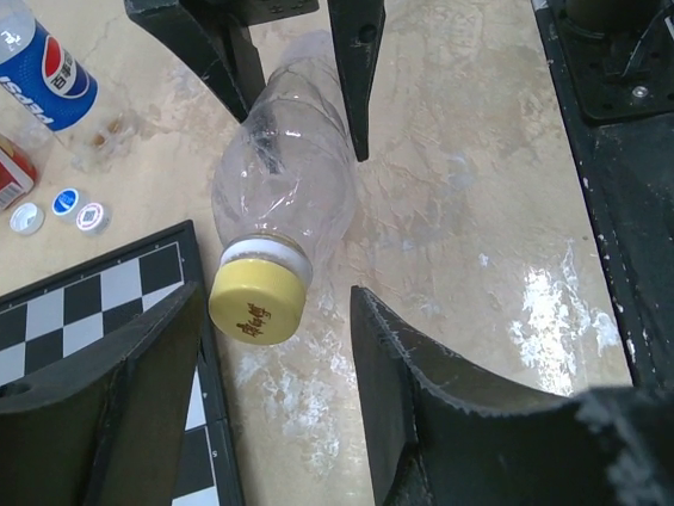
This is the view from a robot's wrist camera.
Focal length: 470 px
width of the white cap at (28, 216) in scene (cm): 3.1
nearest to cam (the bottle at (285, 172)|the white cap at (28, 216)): bottle
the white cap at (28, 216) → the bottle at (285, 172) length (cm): 38.9
